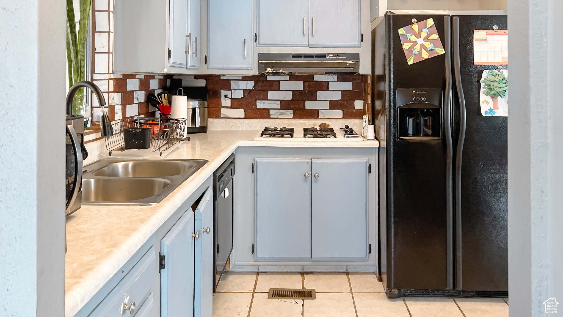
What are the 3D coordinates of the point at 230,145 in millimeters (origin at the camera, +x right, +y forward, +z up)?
(-303, 2686, 76)

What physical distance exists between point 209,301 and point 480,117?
5.72ft

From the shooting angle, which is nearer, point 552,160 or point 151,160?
point 552,160

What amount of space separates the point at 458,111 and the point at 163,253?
184cm

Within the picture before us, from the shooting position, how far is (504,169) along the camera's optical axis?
8.28 feet

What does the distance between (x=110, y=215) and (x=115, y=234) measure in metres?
0.19

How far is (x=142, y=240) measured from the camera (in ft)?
3.58

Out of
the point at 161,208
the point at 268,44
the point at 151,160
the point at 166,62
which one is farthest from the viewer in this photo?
the point at 268,44

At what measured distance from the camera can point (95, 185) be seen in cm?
173

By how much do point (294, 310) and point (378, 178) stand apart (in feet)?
3.22

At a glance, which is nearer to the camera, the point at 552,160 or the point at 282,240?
the point at 552,160

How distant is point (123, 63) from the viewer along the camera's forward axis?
8.22 ft

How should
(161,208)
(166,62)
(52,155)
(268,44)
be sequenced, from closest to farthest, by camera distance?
(52,155), (161,208), (166,62), (268,44)

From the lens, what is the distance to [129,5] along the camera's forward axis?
2504mm

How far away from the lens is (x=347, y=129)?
10.9 feet

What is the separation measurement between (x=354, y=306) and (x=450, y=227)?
708 mm

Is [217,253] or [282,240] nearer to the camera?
[217,253]

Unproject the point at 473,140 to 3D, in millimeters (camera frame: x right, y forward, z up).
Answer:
(1076, 2518, 102)

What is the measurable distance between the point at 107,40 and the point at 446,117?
1.90 m

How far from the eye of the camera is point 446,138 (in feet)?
8.23

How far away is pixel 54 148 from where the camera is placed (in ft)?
1.91

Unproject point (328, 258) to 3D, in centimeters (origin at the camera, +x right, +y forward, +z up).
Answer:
(31, 298, -66)

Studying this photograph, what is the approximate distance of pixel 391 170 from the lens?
2592 millimetres
